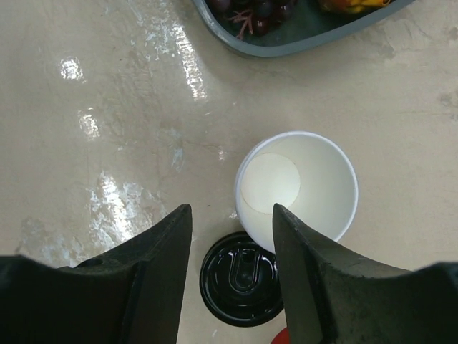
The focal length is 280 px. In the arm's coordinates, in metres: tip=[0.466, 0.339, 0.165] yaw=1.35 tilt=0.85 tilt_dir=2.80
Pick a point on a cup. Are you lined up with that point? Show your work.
Cup: at (296, 170)
Where the gripper would land if lowered vertically: (215, 189)
Gap right in the image ≈ 0.088 m
Gap up in the image ≈ 0.020 m
Image right, in the arm's axes = (cos(yaw), sin(yaw)) = (cos(1.35), sin(1.35)) = (0.219, 0.976)
Image up, in the arm's axes = (-sin(yaw), cos(yaw)) = (-0.976, 0.219)
Move = gap right · image right + gap up · image up = 0.088 · (0.219, 0.976) + 0.020 · (-0.976, 0.219) = (0.000, 0.090) m
Target = tip + move = (0.466, 0.339) + (0.000, 0.090) = (0.466, 0.429) m
Distance to move = √(0.000² + 0.090²) = 0.090 m
Lined up (within 0.02 m)? 0.090 ≥ 0.02, so no
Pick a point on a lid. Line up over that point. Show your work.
Lid: at (240, 292)
Where the gripper would land if lowered vertically: (215, 189)
Gap right in the image ≈ 0.024 m
Gap up in the image ≈ -0.103 m
Image right, in the arm's axes = (cos(yaw), sin(yaw)) = (cos(1.35), sin(1.35)) = (0.219, 0.976)
Image up, in the arm's axes = (-sin(yaw), cos(yaw)) = (-0.976, 0.219)
Move = gap right · image right + gap up · image up = 0.024 · (0.219, 0.976) + (-0.103) · (-0.976, 0.219) = (0.106, 0.001) m
Target = tip + move = (0.466, 0.339) + (0.106, 0.001) = (0.572, 0.340) m
Distance to move = √(0.106² + 0.001²) = 0.106 m
Lined up before moving (within 0.02 m)? 0.106 ≥ 0.02, so no
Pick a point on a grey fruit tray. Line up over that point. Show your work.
Grey fruit tray: at (312, 28)
Where the gripper would land if lowered vertically: (215, 189)
Gap right in the image ≈ 0.101 m
Gap up in the image ≈ 0.167 m
Image right, in the arm's axes = (cos(yaw), sin(yaw)) = (cos(1.35), sin(1.35)) = (0.219, 0.976)
Image up, in the arm's axes = (-sin(yaw), cos(yaw)) = (-0.976, 0.219)
Move = gap right · image right + gap up · image up = 0.101 · (0.219, 0.976) + 0.167 · (-0.976, 0.219) = (-0.141, 0.135) m
Target = tip + move = (0.466, 0.339) + (-0.141, 0.135) = (0.325, 0.474) m
Distance to move = √((-0.141)² + 0.135²) = 0.195 m
Lined up before moving (within 0.02 m)? 0.195 ≥ 0.02, so no
